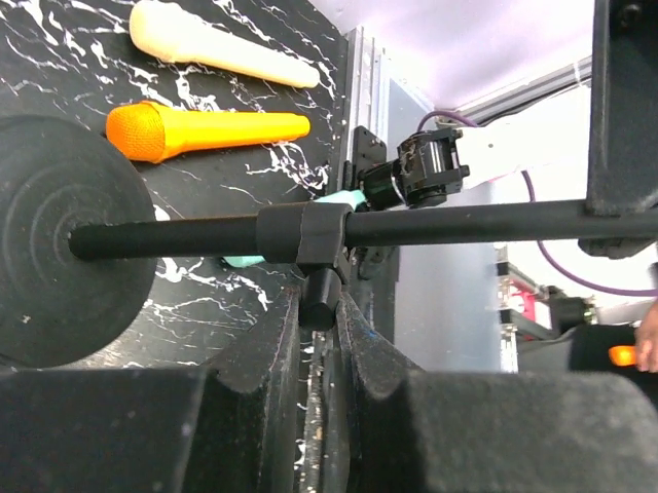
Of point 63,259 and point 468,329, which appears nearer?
point 63,259

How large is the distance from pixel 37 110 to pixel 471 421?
1.227ft

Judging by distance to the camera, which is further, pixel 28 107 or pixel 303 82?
pixel 303 82

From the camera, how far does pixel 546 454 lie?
0.097ft

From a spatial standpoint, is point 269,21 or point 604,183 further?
point 269,21

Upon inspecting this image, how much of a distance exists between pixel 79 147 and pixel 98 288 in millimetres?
74

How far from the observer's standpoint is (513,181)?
1.083 m

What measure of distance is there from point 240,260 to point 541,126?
0.361 metres

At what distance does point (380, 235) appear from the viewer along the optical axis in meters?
0.173

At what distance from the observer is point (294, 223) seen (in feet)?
0.548

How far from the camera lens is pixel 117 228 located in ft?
0.630

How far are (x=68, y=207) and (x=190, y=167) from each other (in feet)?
0.655

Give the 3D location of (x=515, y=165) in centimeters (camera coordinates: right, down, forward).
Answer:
(22.4, -9.7, 46.2)

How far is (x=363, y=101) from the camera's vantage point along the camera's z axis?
0.630 m

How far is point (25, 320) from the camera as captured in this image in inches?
7.01

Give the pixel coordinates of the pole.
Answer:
(463, 220)

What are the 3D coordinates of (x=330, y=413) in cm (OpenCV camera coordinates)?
(1.1, 18.9, 46.3)

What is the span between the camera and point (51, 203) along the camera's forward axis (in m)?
0.191
